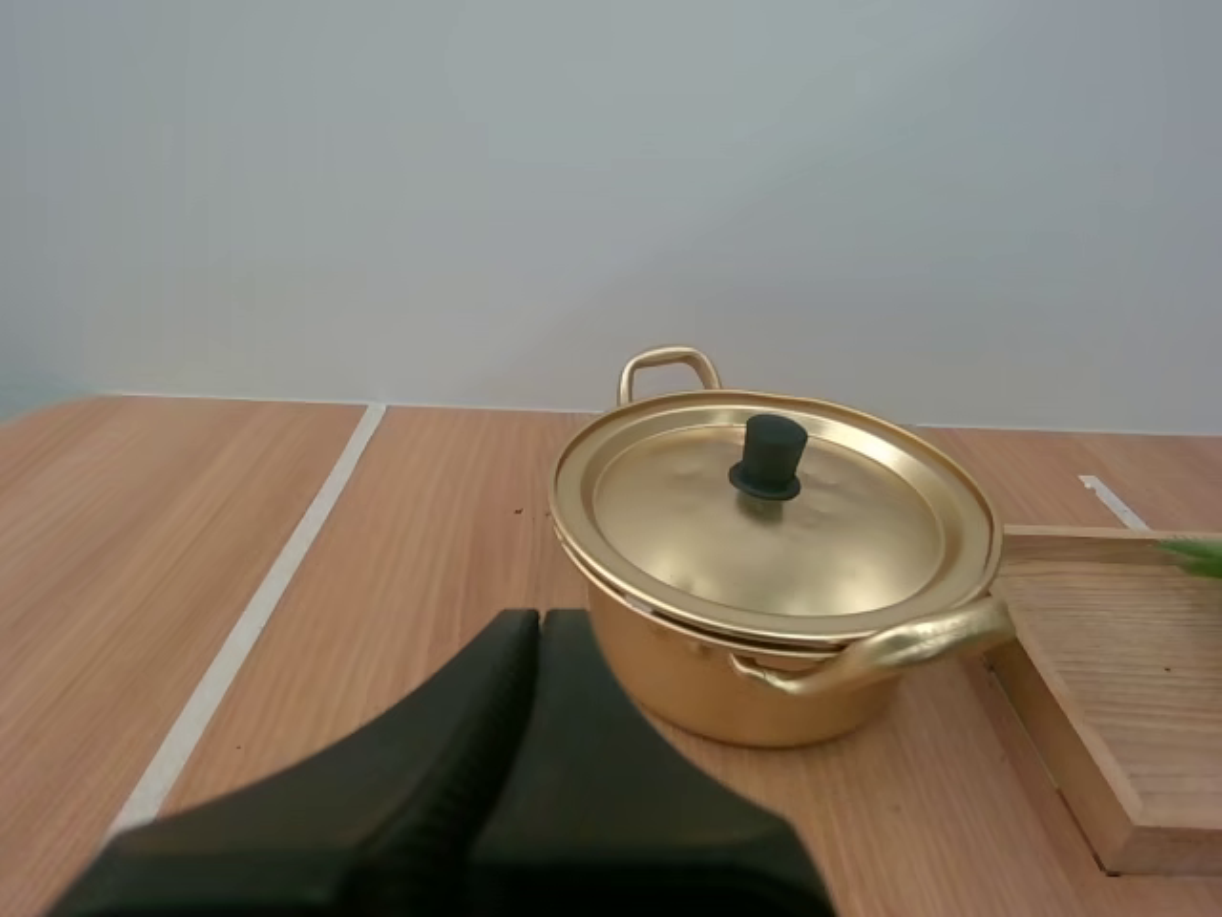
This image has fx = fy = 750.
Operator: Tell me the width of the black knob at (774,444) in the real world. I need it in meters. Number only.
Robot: 0.020
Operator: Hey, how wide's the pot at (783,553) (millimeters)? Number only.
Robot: 158
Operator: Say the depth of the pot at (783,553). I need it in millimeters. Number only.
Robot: 254
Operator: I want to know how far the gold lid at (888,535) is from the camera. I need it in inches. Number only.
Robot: 10.5
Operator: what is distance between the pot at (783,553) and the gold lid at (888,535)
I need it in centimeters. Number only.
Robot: 4.3
